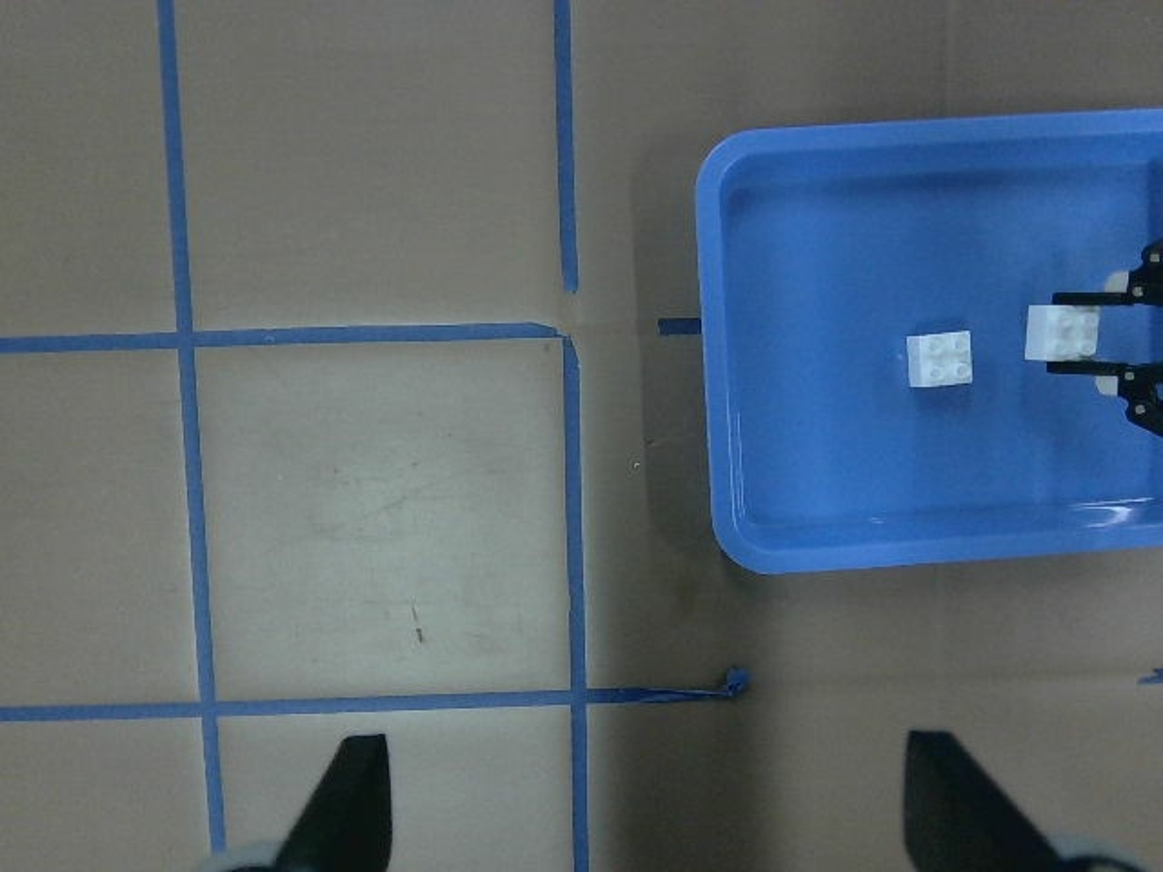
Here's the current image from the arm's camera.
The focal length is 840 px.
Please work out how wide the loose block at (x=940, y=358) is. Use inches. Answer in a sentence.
From the image, the width of the loose block at (x=940, y=358) is estimated at 1.5 in.
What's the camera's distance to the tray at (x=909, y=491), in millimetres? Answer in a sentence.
From the viewpoint of this photo, the tray at (x=909, y=491) is 544 mm away.
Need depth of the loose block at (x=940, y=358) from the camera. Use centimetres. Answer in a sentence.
Relative to the camera, the loose block at (x=940, y=358) sits at a depth of 51.6 cm.
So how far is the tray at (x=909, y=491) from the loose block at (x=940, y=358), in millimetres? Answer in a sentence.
The loose block at (x=940, y=358) lies at a distance from the tray at (x=909, y=491) of about 88 mm.
